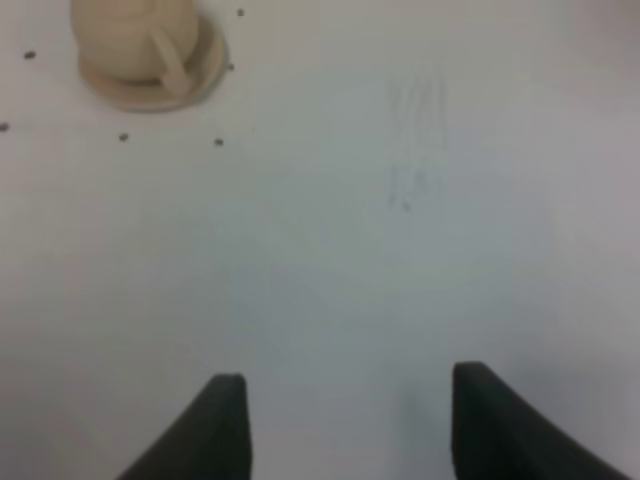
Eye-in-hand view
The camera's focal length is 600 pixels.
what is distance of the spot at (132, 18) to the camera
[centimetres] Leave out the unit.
40.2
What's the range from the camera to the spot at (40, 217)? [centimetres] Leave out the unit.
40.0
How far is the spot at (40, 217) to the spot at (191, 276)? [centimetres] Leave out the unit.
11.1
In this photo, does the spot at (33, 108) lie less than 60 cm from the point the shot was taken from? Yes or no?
Yes.
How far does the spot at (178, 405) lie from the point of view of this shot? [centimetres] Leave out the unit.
34.0
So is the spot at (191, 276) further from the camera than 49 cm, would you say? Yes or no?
No.
